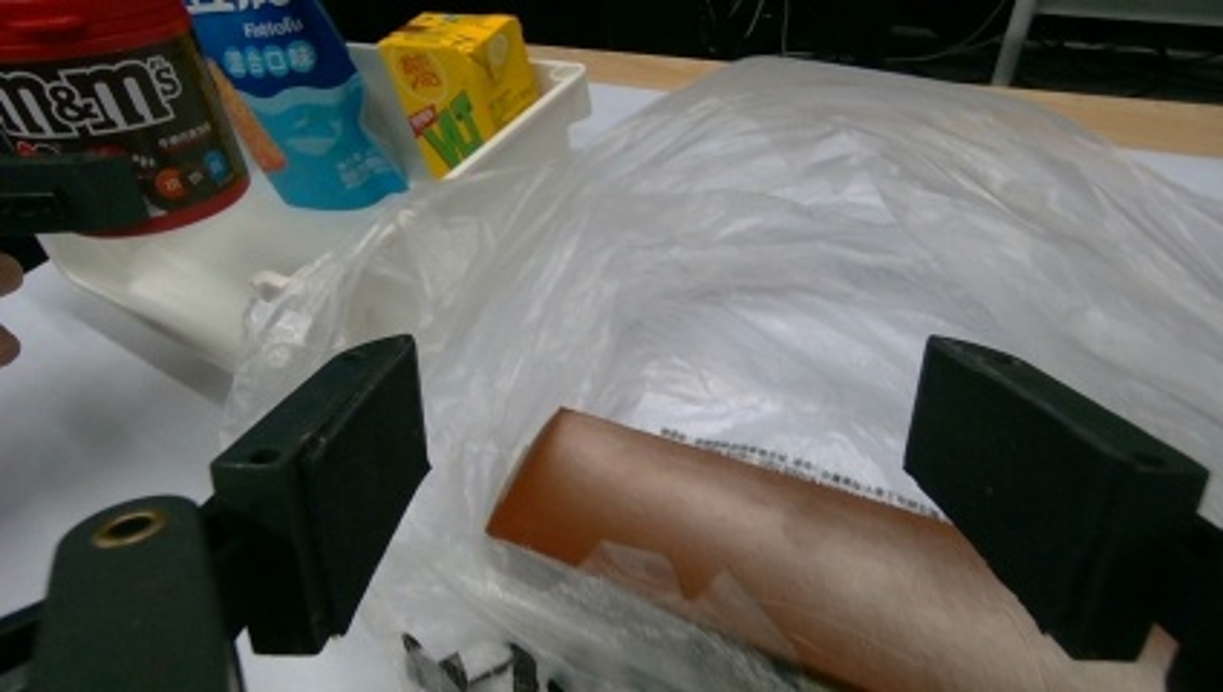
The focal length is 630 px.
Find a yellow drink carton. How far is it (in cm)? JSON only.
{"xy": [457, 61], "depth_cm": 29.9}
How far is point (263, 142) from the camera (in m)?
0.39
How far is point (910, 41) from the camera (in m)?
1.80
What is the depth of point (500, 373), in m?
0.23
